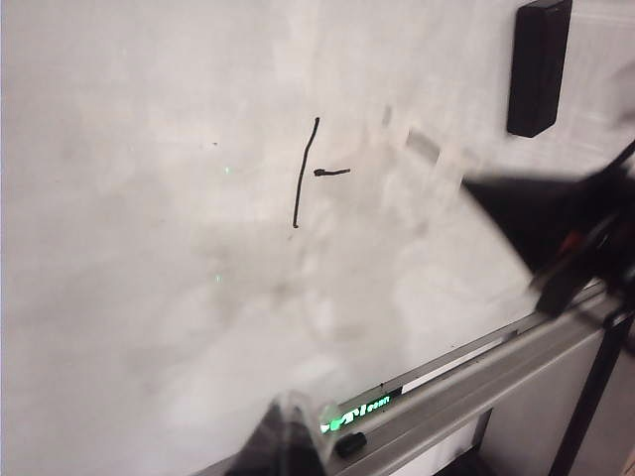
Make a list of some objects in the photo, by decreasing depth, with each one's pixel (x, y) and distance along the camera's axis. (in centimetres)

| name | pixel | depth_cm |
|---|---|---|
| black whiteboard eraser | [350, 443] | 48.5 |
| black whiteboard eraser | [541, 34] | 39.8 |
| whiteboard | [212, 210] | 30.1 |

